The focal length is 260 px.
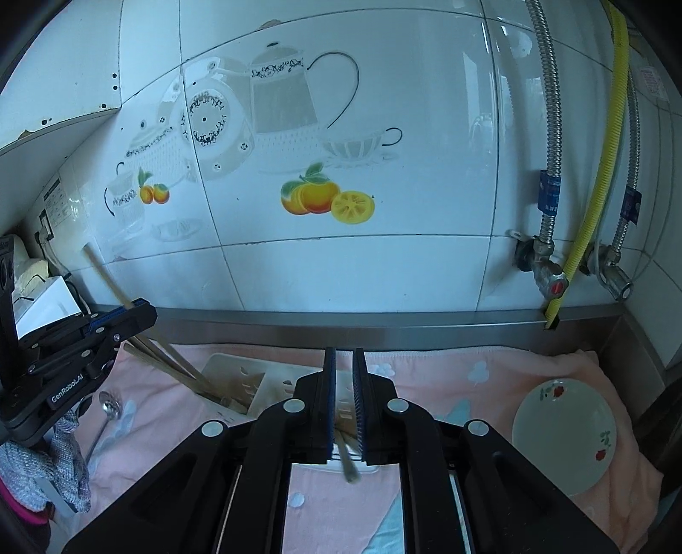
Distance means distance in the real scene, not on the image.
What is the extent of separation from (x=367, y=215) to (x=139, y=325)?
0.769 feet

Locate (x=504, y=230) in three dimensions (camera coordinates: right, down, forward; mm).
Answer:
(183, -66, 246)

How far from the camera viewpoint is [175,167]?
252mm

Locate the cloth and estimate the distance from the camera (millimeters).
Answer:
(426, 379), 337 millimeters

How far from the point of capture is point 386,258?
29.2 centimetres

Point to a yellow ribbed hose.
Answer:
[596, 205]

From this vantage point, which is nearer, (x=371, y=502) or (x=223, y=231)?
(x=371, y=502)

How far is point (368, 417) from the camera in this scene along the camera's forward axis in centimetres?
7.5

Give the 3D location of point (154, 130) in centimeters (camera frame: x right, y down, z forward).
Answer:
(-23.3, -20.0, 22.2)

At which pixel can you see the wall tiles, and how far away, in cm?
(383, 273), 30.4 cm

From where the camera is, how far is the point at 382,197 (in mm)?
252

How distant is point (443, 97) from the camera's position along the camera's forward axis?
18.1 centimetres

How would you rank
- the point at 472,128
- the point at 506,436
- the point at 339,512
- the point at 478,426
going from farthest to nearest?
1. the point at 506,436
2. the point at 339,512
3. the point at 472,128
4. the point at 478,426

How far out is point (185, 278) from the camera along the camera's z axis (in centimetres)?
35.7

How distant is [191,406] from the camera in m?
0.356

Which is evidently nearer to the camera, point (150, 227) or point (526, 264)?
point (526, 264)

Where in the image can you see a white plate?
(562, 431)

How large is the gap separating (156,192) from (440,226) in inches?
14.21

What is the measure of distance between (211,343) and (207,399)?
0.635ft

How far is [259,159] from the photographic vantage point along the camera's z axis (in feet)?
0.796

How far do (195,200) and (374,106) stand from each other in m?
0.233
